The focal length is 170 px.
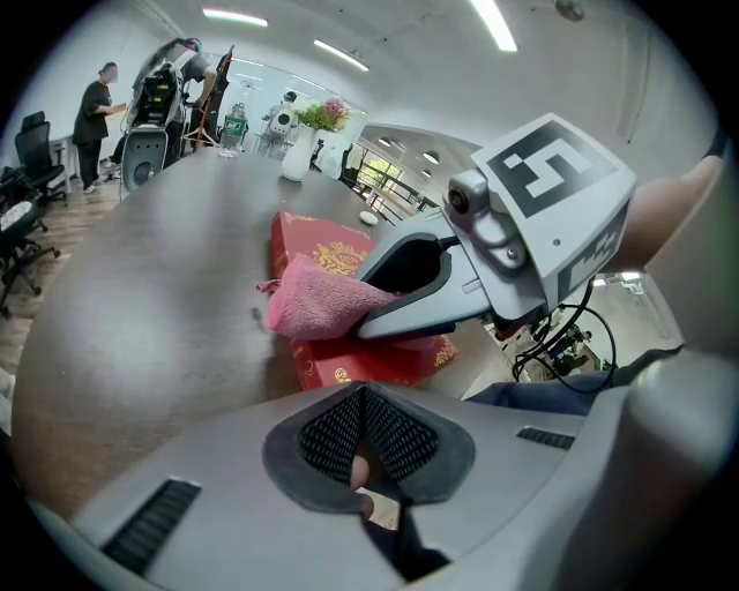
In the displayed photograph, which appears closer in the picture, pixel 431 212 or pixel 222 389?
pixel 222 389

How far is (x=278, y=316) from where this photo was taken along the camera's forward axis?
0.110 metres

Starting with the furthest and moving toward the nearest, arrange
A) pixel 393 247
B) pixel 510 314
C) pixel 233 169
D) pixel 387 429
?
pixel 233 169
pixel 393 247
pixel 510 314
pixel 387 429

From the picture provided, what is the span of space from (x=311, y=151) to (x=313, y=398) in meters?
0.764

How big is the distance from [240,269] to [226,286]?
3.3 centimetres

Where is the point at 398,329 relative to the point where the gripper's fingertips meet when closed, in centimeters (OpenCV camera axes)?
(1.7, -2.8, 1.4)

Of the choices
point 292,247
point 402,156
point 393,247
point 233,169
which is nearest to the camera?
point 393,247

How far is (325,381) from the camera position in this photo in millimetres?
104

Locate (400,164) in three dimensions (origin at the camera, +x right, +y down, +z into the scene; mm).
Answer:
(1023, -3818, 4343)

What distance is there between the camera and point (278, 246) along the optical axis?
7.46 inches

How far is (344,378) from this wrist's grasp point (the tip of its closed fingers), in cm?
2.2

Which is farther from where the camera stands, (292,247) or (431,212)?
(292,247)

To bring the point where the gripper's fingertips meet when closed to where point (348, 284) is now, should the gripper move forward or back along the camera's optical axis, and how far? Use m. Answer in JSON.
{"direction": "forward", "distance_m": 0.023}

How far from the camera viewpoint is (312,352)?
115 mm

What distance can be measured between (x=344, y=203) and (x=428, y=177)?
5098 mm

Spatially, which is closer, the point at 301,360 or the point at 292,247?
the point at 301,360

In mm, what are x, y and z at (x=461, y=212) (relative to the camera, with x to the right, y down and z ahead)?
(71, -61, 112)

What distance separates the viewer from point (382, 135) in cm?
397.1

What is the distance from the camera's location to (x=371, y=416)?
7.3 centimetres

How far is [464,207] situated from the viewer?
0.350 feet

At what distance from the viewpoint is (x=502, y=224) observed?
97 mm

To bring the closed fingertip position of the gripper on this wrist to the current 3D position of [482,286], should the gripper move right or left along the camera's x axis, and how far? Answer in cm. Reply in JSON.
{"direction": "right", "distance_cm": 7.2}

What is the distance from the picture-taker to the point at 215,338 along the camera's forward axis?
0.394 ft

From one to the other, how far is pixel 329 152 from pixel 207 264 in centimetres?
465.5

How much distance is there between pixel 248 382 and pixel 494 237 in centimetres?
20.9

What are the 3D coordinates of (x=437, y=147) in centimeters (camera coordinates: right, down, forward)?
(190.9, -392.9, 360.5)

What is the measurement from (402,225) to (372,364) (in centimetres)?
11.9
